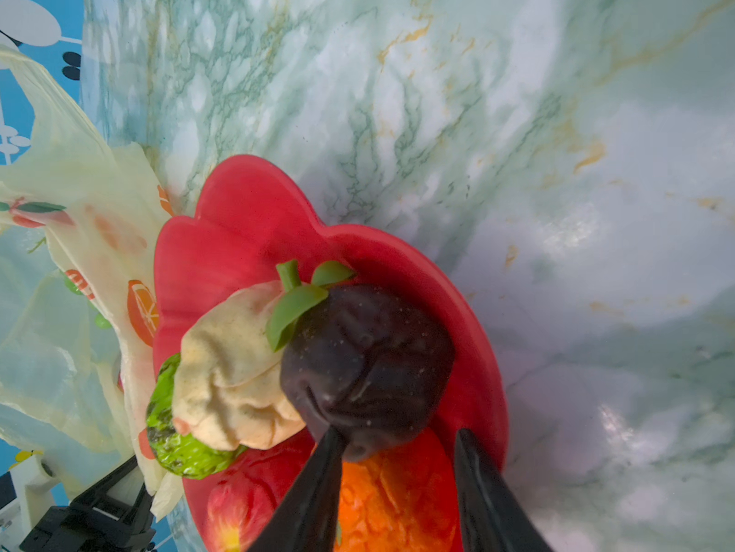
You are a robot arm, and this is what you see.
Q1. Depth-wise, which is further back, the point at <697, 475> or the point at <224, 179>? Answer in a sentence.
A1. Of the point at <697, 475> and the point at <224, 179>, the more distant from the viewpoint is the point at <224, 179>.

Q2. So how far away from us is the point at <462, 89> in this picture (metres)? Answer in a sentence.
A2. The point at <462, 89> sits 0.11 m from the camera.

Q3. i need the depth for the point at <171, 200>
(Unit: metres) Answer in a sentence.
A3. The camera is separated from the point at <171, 200> by 0.31 m.

